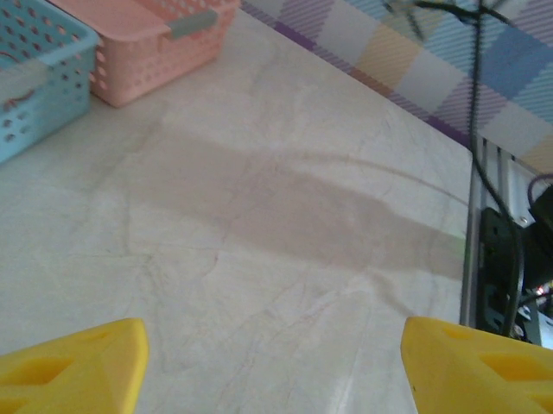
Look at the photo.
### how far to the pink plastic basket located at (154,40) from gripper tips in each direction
4.5 in to the left / 3.0 in up / 11.6 in forward.

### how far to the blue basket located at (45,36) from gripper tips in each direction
8.0 in to the left / 3.1 in up / 10.7 in forward.

